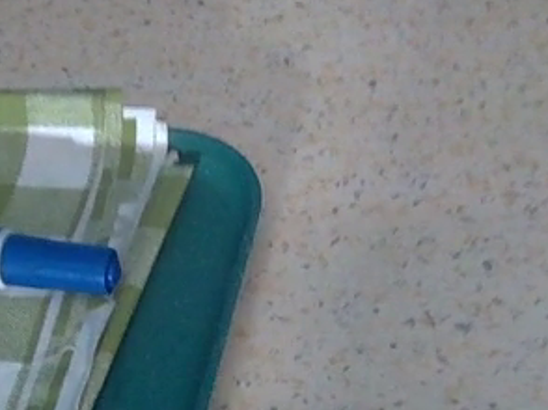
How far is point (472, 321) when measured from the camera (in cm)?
21.8

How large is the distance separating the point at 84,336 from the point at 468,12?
22.3 cm

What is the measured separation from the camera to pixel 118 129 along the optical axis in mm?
254

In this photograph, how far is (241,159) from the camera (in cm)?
24.5

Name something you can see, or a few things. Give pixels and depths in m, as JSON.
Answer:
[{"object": "tray", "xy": [185, 360], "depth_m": 0.200}]

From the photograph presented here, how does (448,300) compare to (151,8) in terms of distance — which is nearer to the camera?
(448,300)

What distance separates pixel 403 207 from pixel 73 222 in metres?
0.109

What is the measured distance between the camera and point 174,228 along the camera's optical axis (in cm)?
23.4

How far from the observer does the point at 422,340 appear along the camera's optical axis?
0.213m

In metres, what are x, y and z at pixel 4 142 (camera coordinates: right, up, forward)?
(-0.097, 0.023, 0.255)

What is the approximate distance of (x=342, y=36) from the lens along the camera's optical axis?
0.324 meters

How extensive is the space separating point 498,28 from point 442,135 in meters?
0.073

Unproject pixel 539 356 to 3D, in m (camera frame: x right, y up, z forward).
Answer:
(0.072, -0.042, 0.209)

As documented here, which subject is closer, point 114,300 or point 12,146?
point 114,300

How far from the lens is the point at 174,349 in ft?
0.662

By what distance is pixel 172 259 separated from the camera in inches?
8.83

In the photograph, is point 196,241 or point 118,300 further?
point 196,241

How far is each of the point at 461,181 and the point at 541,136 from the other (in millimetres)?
38
